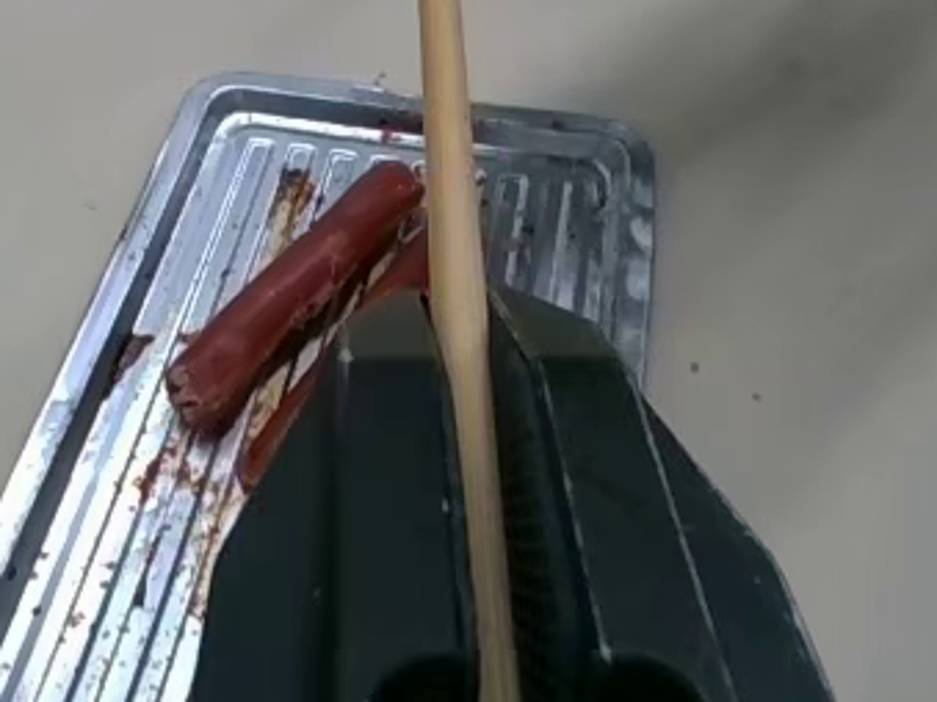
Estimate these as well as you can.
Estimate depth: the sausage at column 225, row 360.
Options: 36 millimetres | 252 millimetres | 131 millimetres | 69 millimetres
252 millimetres
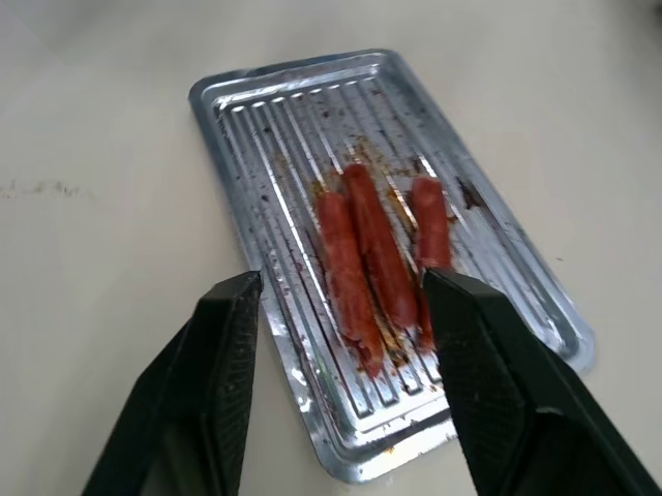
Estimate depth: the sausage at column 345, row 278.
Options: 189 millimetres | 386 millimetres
189 millimetres
